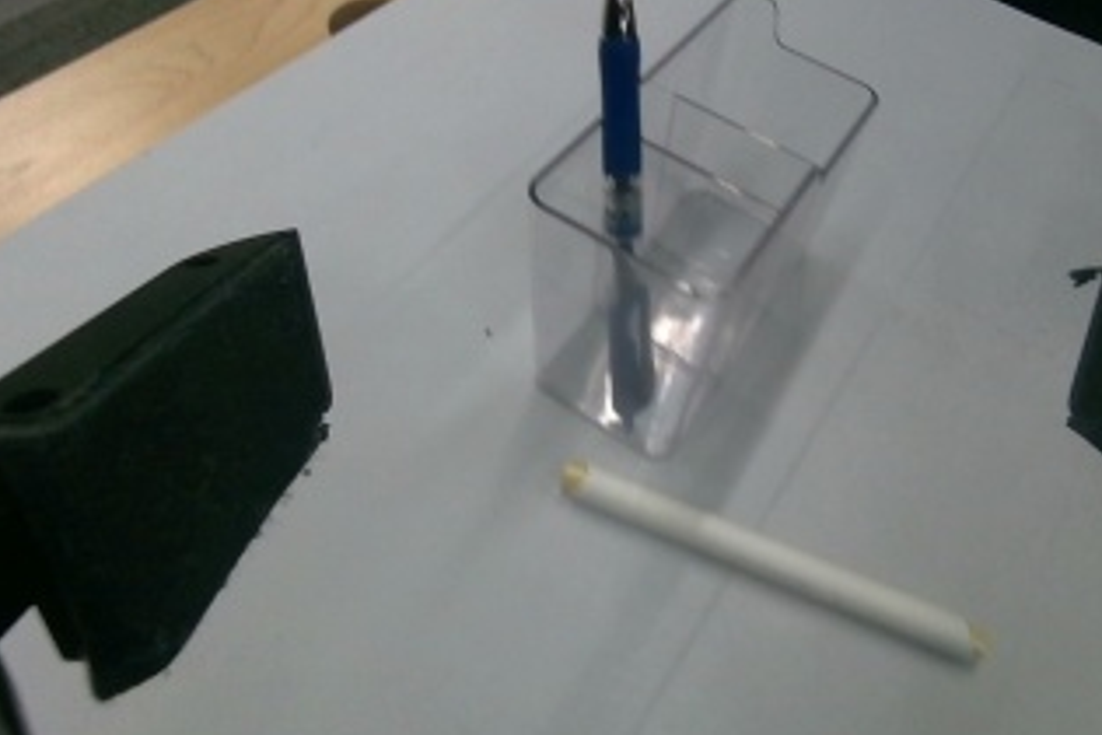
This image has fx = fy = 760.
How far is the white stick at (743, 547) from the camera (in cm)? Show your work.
True size ≈ 14.9 cm
Edges: (566, 473), (985, 649)
Size in the image = sqrt((985 - 566)^2 + (649 - 473)^2) = 454 px
Depth = focal length * true size / size in the image = 760 * 14.9 / 454 = 24.9 cm
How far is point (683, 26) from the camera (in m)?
0.418
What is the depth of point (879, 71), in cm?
41.6
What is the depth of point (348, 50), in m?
0.374
